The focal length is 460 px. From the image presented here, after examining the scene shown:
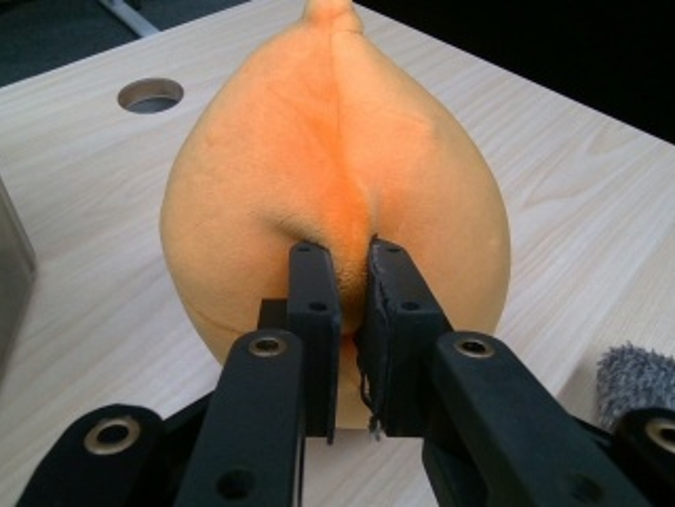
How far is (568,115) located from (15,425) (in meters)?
0.412

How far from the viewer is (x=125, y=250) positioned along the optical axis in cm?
24.5

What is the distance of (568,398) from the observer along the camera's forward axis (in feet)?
0.713

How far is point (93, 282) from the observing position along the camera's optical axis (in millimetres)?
229

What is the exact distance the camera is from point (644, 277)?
0.271m

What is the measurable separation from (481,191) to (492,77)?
1.022 feet

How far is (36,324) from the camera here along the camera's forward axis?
211 mm

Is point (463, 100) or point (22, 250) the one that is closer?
point (22, 250)

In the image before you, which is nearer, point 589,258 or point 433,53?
point 589,258

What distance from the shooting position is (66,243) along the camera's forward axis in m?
0.243

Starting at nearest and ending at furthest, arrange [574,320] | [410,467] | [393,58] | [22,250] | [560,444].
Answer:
[560,444], [410,467], [22,250], [574,320], [393,58]

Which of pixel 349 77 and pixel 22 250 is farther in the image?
pixel 22 250

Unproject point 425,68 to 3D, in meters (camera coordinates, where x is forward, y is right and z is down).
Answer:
(0.398, 0.074, -0.158)

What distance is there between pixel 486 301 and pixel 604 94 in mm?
440

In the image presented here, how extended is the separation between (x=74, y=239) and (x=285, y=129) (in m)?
0.191

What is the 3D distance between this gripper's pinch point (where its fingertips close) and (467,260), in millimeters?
36

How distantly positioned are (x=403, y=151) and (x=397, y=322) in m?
0.054

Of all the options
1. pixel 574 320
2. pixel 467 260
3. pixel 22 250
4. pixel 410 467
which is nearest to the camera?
pixel 467 260

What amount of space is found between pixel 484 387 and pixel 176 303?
19.2 centimetres

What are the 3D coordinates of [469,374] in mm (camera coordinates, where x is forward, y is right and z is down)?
(67, 19, 17)

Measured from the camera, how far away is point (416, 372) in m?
0.080

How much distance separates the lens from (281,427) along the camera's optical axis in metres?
0.055

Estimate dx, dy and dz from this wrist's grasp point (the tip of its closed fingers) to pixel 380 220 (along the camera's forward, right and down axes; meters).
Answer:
(0.000, 0.009, -0.016)

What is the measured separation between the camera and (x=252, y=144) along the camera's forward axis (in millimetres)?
109

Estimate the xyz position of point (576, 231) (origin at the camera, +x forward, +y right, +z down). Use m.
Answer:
(0.290, 0.146, -0.014)

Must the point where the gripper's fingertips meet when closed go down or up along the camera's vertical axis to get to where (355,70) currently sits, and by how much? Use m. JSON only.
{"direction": "up", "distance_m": 0.055}

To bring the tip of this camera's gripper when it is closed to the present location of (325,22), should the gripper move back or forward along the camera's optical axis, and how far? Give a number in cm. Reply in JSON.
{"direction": "forward", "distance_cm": 1.9}
